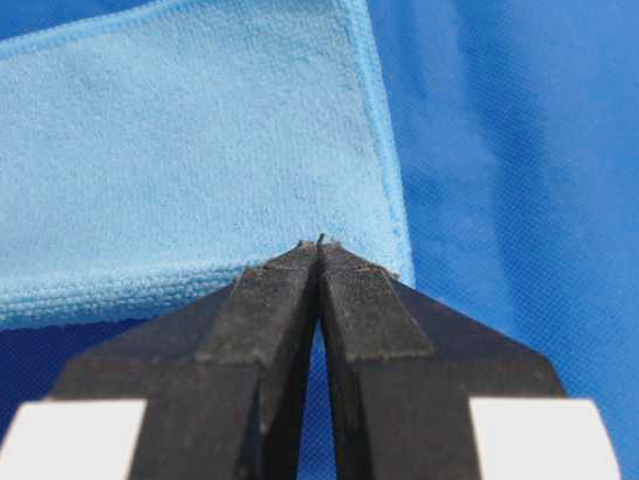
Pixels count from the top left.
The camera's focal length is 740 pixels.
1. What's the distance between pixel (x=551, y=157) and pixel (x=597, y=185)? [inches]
~0.5 in
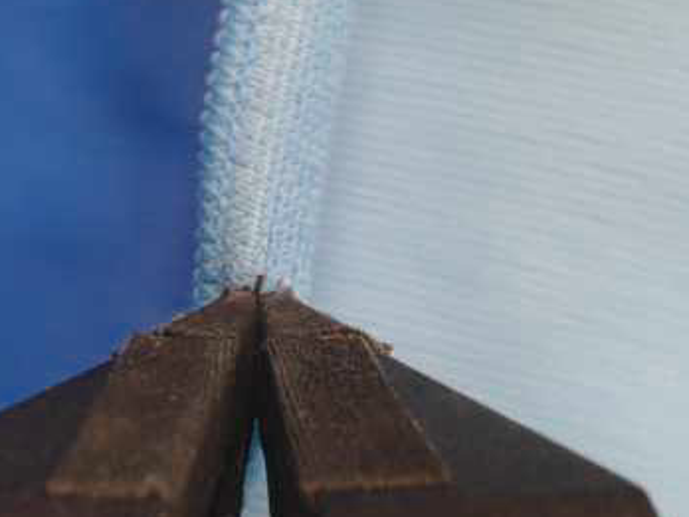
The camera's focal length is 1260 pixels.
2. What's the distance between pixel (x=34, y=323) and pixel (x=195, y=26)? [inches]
~1.9 in
